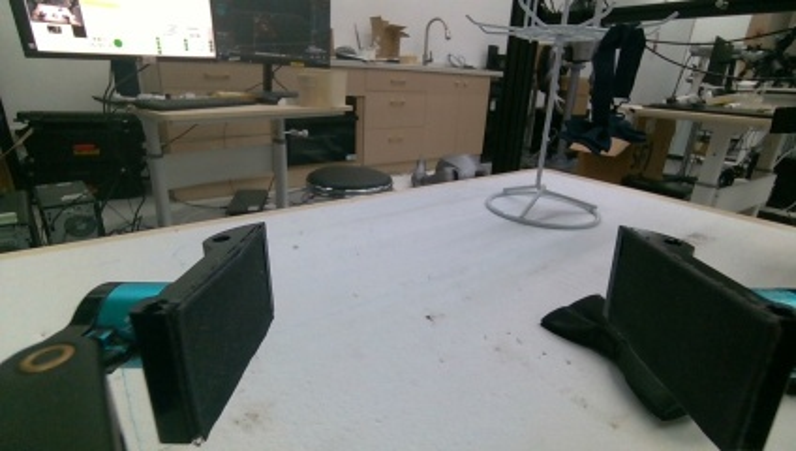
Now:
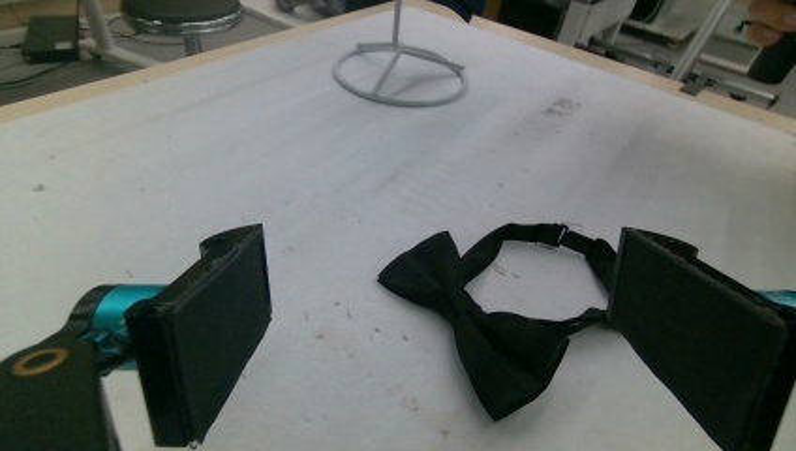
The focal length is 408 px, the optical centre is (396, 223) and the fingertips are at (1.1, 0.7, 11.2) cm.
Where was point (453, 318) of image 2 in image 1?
[612, 349]
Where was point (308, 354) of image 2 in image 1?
[489, 357]
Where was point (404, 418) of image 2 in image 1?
[575, 409]
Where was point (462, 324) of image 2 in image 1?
[622, 348]
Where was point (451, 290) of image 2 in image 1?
[608, 327]
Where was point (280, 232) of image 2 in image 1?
[458, 287]
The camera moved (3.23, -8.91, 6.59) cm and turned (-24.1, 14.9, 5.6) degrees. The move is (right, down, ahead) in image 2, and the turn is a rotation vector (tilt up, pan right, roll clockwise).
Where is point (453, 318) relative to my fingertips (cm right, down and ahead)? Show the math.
Same point in image 1: (612, 349)
Lens distortion: small
Without the rotation = (612, 349) rotated by (24.1, -14.9, -5.6) degrees = (487, 155)
Shift in y = 155 − 318 = -163 px
Pixels from centre = 155 − 223 = -68 px
Depth = (focal length × move down − pixels from centre × move ahead) / shift = (408 × (-8.91) − (-68) × 6.59) / (-163) = (-3635.28 − (-448.12)) / (-163) = -3187.16 / (-163) = 19.6 cm
Right of the camera = (x − centre x) × depth / focal length = (453 − 396) × 19.6 / 408 = 2.7 cm
Down from the camera = (y − centre y) × depth / focal length = (318 − 223) × 19.6 / 408 = 4.6 cm
Offset = (right, down, depth) − fingertips = (2.7, 4.6, 19.6) − (1.1, 0.7, 11.2) = (1.6, 3.9, 8.4) cm
Is that point where the fingertips would close? no
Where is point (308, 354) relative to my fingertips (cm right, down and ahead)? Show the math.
Same point in image 1: (489, 357)
Lens distortion: small
Without the rotation = (489, 357) rotated by (24.1, -14.9, -5.6) degrees = (382, 175)
Shift in y = 175 − 354 = -179 px
Pixels from centre = 175 − 223 = -48 px
Depth = (focal length × move down − pixels from centre × move ahead) / shift = (408 × (-8.91) − (-48) × 6.59) / (-179) = (-3635.28 − (-316.32)) / (-179) = -3318.96 / (-179) = 18.5 cm
Right of the camera = (x − centre x) × depth / focal length = (308 − 396) × 18.5 / 408 = -4.0 cm
Down from the camera = (y − centre y) × depth / focal length = (354 − 223) × 18.5 / 408 = 5.9 cm
Offset = (right, down, depth) − fingertips = (-4.0, 5.9, 18.5) − (1.1, 0.7, 11.2) = (-5.1, 5.2, 7.3) cm
Is that point where the fingertips would close? no
